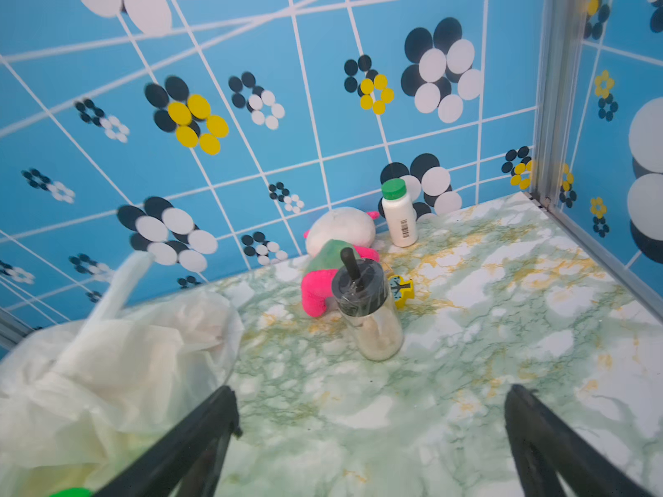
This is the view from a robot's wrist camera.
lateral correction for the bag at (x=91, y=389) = Left.
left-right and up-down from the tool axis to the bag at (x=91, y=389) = Left 298 mm, down 182 mm.
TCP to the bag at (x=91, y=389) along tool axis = 141 mm.
